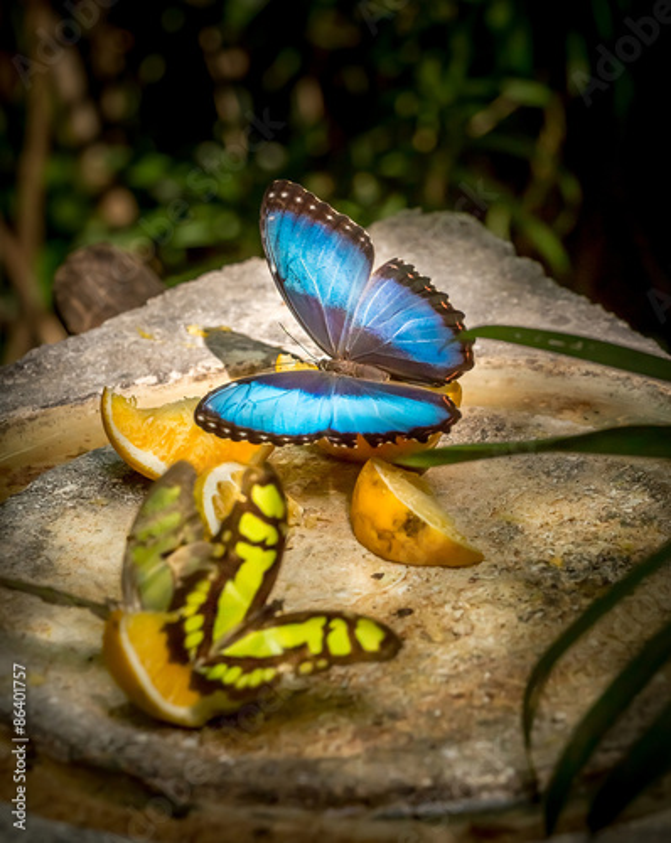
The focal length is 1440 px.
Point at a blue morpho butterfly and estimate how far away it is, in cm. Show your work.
Position in the image: (348, 332)
Opposite edges: (307, 191), (371, 444)
Size in pixels = sqrt((371 - 307)**2 + (444 - 191)**2) = 261 px
Real size ~ 10.4 cm
Distance = focal length * real size / size in pixels = 1440 * 10.4 / 261 = 57.4 cm
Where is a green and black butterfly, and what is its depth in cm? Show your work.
Position in the image: (220, 607)
Opposite edges: (128, 540), (314, 671)
Size in pixels = sqrt((314 - 128)**2 + (671 - 540)**2) = 228 px
Real size ~ 7.0 cm
Distance = focal length * real size / size in pixels = 1440 * 7.0 / 228 = 44.2 cm
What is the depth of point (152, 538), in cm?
43.6
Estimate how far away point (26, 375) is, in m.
0.650
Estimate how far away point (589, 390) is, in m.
0.634
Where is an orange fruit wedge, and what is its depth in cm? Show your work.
Position in the image: (167, 437)
Opposite edges: (103, 420), (265, 457)
Size in pixels = sqrt((265 - 103)**2 + (457 - 420)**2) = 166 px
Real size ~ 6.2 cm
Distance = focal length * real size / size in pixels = 1440 * 6.2 / 166 = 53.8 cm
